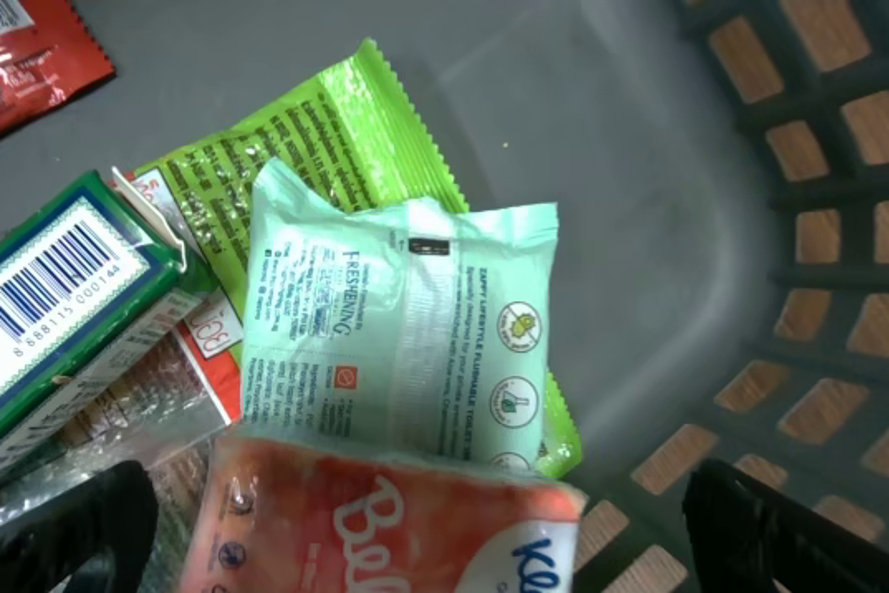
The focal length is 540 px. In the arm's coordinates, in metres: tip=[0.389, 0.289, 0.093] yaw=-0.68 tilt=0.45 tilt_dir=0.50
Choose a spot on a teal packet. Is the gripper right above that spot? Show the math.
Teal packet: pixel (394, 350)
Spot straight below the gripper: (399, 448)
Error right in the picture ~ -0.001 m
Error up in the picture ~ 0.022 m
Picture right, in the arm's axes = (cos(yaw), sin(yaw)) = (cos(-0.68), sin(-0.68)) = (0.778, -0.629)
Picture up, in the arm's axes = (-sin(yaw), cos(yaw)) = (0.629, 0.778)
Move = error right * picture right + error up * picture up = -0.001 * (0.778, -0.629) + 0.022 * (0.629, 0.778) = (0.013, 0.018) m
Target = tip + move = (0.389, 0.289) + (0.013, 0.018) = (0.402, 0.307) m
Distance to move = sqrt(0.013**2 + 0.018**2) = 0.022 m
Lined up (within 0.02 m)? 0.022 >= 0.02, so no
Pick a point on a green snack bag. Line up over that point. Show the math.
Green snack bag: pixel (343, 130)
Spot straight below the gripper: (399, 448)
Error right in the picture ~ -0.011 m
Error up in the picture ~ 0.079 m
Picture right, in the arm's axes = (cos(yaw), sin(yaw)) = (cos(-0.68), sin(-0.68)) = (0.778, -0.629)
Picture up, in the arm's axes = (-sin(yaw), cos(yaw)) = (0.629, 0.778)
Move = error right * picture right + error up * picture up = -0.011 * (0.778, -0.629) + 0.079 * (0.629, 0.778) = (0.041, 0.068) m
Target = tip + move = (0.389, 0.289) + (0.041, 0.068) = (0.430, 0.357) m
Distance to move = sqrt(0.041**2 + 0.068**2) = 0.079 m
Lined up already (within 0.02 m)? 0.079 >= 0.02, so no
